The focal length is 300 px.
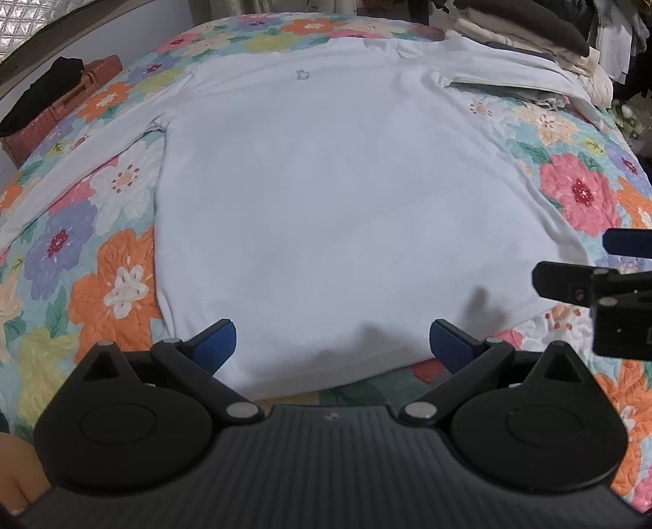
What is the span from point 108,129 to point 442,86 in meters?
0.610

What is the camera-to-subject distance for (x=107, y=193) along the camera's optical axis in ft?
1.091

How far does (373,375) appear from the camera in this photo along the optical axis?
0.216m

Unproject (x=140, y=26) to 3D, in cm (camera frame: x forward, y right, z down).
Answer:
(87.2, -86.1, -102.8)

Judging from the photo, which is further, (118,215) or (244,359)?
(118,215)

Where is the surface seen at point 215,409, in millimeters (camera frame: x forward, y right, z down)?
(61, -27, 36)

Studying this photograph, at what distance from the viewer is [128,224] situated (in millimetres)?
300

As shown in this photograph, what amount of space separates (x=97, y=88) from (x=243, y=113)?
695 millimetres

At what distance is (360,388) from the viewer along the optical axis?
8.35 inches

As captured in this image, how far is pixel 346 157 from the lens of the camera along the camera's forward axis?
345 mm

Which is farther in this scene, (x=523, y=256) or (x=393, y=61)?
(x=393, y=61)

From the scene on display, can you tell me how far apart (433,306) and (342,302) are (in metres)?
0.078

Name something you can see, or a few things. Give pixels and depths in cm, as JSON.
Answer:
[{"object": "small emblem", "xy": [302, 74], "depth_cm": 47.2}, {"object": "floral quilt", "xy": [578, 190], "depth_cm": 33.5}]

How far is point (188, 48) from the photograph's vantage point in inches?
25.87

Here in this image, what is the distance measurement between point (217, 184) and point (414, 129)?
26.5 cm

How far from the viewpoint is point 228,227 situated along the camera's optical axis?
0.294 meters

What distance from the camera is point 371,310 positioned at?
24.7 cm

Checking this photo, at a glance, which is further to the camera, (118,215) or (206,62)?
(206,62)
